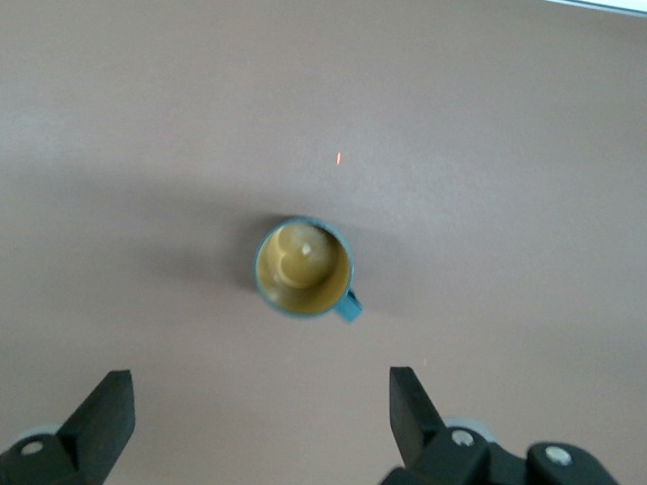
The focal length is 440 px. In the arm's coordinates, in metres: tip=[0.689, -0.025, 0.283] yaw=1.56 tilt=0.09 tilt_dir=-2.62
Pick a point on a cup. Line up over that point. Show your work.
Cup: at (303, 268)
Going straight down, the gripper lands at: (290, 265)
Error right in the picture ≈ 0.014 m
Error up in the picture ≈ -0.004 m
Picture right, in the arm's axes = (cos(yaw), sin(yaw)) = (cos(1.56), sin(1.56)) = (0.011, 1.000)
Picture up, in the arm's axes = (-sin(yaw), cos(yaw)) = (-1.000, 0.011)
Move = error right × picture right + error up × picture up = 0.014 × (0.011, 1.000) + (-0.004) × (-1.000, 0.011) = (0.004, 0.014) m
Goal = tip + move = (0.689, -0.025) + (0.004, 0.014) = (0.693, -0.011) m
Distance to move = √(0.004² + 0.014²) = 0.015 m
Lined up already (within 0.02 m)? 0.015 < 0.02, so yes
